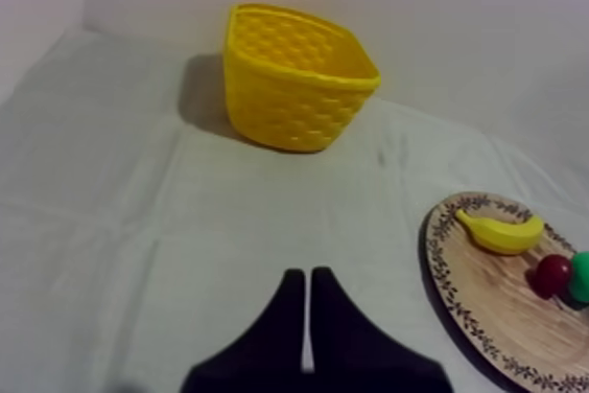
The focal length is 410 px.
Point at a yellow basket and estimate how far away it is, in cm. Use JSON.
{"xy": [303, 85], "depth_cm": 41.5}
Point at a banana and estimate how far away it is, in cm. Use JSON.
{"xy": [508, 239], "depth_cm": 44.7}
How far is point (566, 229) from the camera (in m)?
0.572
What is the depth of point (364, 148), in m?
0.556
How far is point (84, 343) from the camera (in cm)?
25.1
